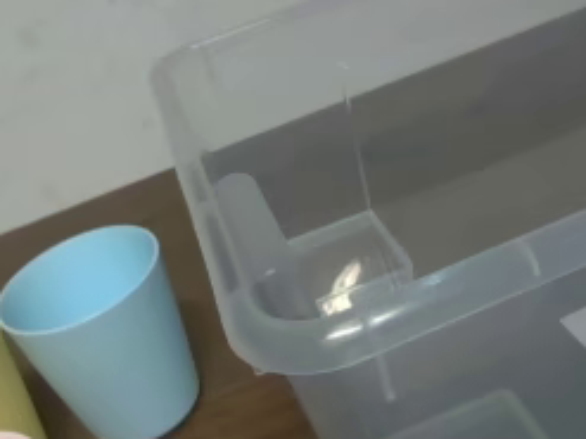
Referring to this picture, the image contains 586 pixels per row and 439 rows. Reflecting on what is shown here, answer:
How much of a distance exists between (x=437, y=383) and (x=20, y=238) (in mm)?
466

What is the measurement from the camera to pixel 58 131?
0.588 m

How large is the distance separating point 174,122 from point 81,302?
4.36 inches

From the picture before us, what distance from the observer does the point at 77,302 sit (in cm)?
37.3

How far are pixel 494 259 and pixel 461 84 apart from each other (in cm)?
29.0

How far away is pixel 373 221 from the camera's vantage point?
46.1 cm

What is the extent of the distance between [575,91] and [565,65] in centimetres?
1.9

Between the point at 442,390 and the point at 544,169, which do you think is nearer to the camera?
the point at 442,390

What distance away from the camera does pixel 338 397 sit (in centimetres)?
20.2

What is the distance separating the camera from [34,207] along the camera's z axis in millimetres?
609

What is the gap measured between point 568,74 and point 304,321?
0.349 m

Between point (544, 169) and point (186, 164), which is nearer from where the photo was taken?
point (186, 164)

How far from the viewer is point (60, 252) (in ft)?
1.217

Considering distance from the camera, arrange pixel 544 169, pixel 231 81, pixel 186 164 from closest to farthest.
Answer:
pixel 186 164 < pixel 231 81 < pixel 544 169

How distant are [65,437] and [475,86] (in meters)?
0.300

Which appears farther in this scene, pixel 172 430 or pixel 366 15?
pixel 366 15

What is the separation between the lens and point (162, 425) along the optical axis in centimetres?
35.9

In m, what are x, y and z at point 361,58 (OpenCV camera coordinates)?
(0.039, -0.091, 0.435)

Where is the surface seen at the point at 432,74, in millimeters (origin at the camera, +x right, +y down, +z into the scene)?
(82, -84, 450)

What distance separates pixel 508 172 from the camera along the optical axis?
1.532 feet

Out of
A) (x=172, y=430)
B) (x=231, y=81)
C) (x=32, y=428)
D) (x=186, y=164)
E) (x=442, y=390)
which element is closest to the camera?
(x=442, y=390)

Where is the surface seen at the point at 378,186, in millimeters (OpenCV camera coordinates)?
(52, -20, 468)

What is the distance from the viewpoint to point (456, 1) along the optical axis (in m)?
0.436
